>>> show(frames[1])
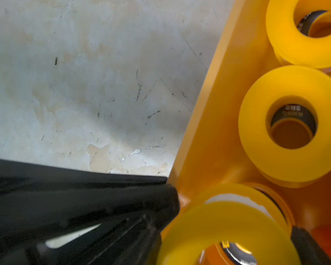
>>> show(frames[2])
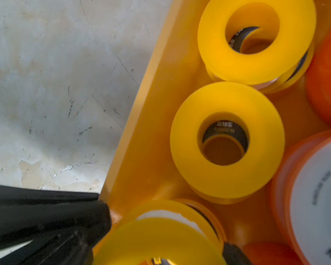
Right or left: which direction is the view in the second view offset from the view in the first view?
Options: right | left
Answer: right
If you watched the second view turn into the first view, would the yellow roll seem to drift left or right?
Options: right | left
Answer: right
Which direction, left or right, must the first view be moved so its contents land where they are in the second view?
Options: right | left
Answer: left
